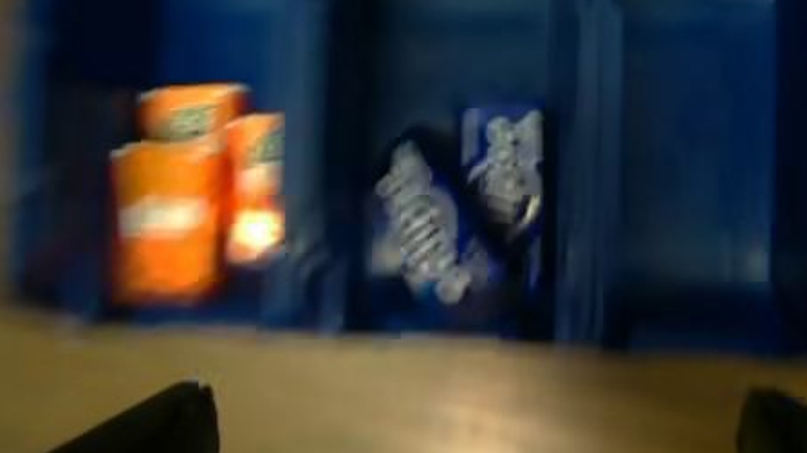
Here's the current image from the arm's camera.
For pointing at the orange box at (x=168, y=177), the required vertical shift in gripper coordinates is down.
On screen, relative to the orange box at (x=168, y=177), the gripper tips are lower.
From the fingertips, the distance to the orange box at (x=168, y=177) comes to 7.6 in.
